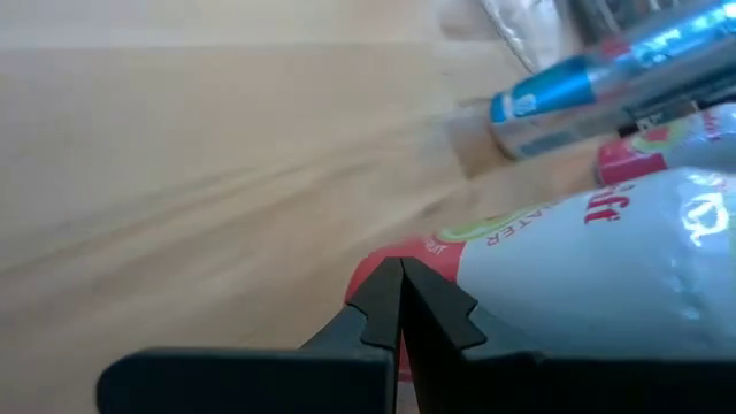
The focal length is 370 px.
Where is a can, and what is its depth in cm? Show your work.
Pixel: (660, 67)
Edge pixels: (603, 43), (641, 119)
Apparent size = sqrt((641 - 603)^2 + (119 - 43)^2) = 85 px
Physical size ≈ 4.6 cm
Distance = focal length * physical size / apparent size = 370 * 4.6 / 85 = 20.0 cm
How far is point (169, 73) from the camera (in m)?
0.126
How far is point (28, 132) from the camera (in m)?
0.098
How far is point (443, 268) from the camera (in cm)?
10.1
